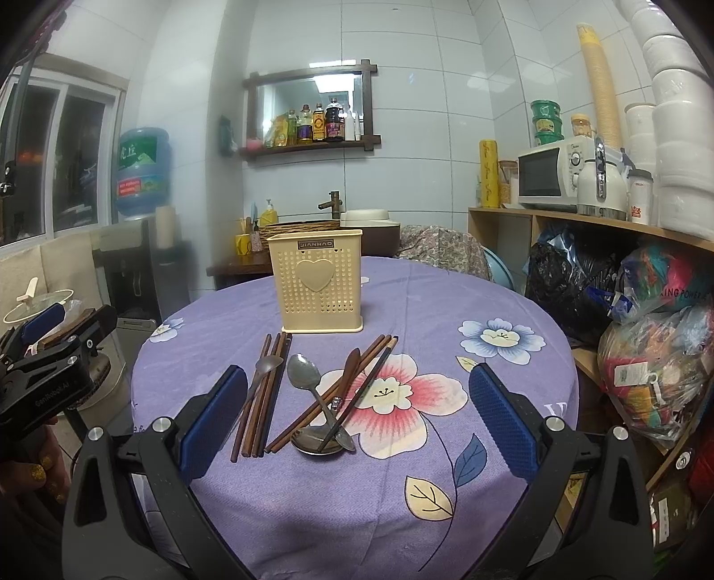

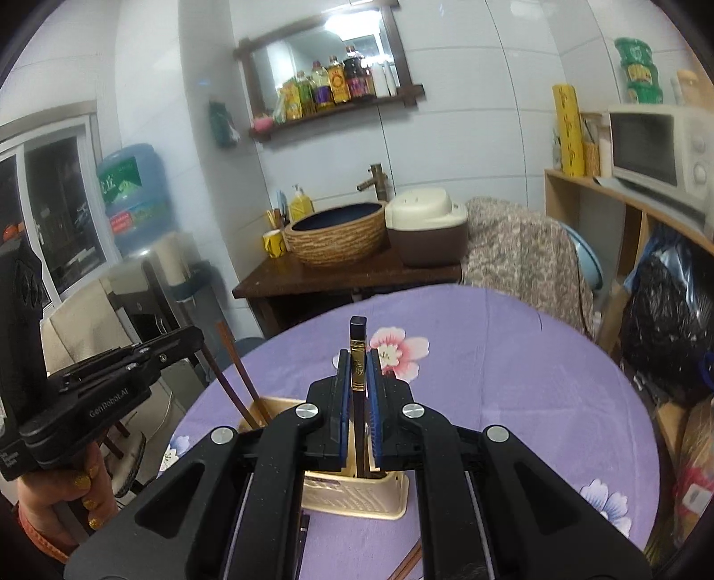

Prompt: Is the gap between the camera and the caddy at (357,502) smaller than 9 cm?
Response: no

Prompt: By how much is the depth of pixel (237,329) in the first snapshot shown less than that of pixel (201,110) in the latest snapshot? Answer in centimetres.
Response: 30.4 cm

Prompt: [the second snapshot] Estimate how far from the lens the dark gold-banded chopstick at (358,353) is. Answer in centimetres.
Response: around 12.2 cm

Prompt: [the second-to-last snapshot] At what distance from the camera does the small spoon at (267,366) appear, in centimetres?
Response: around 32.1 cm

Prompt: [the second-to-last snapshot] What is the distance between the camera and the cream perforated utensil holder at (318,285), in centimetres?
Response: around 40.7 cm

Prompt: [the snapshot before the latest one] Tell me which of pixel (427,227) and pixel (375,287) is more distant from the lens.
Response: pixel (427,227)

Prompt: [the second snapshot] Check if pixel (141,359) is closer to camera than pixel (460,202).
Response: yes

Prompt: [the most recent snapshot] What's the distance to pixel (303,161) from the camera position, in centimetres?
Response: around 111.5 cm

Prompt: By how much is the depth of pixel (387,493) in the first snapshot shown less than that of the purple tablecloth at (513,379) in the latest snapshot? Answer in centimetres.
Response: 19.1 cm

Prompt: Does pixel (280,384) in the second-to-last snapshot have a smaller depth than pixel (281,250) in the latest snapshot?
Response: yes

